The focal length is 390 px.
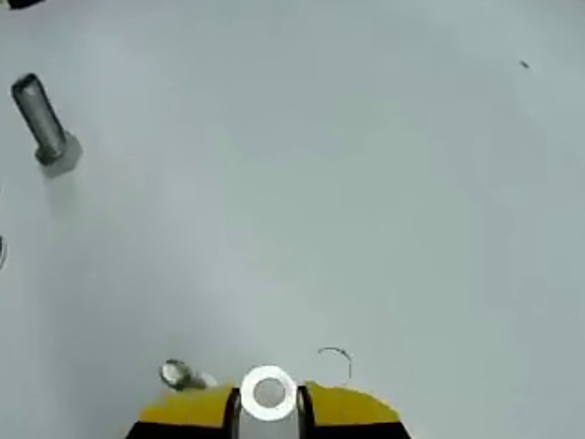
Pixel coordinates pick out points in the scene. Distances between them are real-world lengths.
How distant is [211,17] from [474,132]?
10.34 inches

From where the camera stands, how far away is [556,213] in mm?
246

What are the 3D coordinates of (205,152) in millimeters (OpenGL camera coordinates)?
(-55, 43, -242)

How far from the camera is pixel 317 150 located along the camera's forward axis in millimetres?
251

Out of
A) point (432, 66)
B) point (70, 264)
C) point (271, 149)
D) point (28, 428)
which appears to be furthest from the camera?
point (432, 66)

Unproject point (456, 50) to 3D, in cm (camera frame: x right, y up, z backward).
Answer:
(17.1, 17.1, -34.5)

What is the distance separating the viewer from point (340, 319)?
19.3cm

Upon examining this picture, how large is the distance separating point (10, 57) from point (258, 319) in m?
0.36

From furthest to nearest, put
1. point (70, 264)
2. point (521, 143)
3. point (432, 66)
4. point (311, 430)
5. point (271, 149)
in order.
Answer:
1. point (432, 66)
2. point (521, 143)
3. point (271, 149)
4. point (70, 264)
5. point (311, 430)

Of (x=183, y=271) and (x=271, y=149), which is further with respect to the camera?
(x=271, y=149)

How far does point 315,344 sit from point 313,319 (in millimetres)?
14

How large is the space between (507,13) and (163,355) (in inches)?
22.73

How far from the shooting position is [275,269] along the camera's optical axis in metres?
0.20

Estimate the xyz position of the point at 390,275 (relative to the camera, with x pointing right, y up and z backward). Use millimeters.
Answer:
(55, -31, -209)

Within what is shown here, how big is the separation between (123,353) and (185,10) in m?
0.33

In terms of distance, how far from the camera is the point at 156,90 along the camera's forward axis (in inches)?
10.67

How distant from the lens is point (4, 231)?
19.7 centimetres

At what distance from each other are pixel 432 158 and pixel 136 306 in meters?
0.21

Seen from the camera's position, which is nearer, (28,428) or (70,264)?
(28,428)

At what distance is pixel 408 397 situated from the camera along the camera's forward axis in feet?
0.57

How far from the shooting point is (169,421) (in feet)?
0.26

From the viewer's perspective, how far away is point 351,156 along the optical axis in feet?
0.82

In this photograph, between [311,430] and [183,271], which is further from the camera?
[183,271]
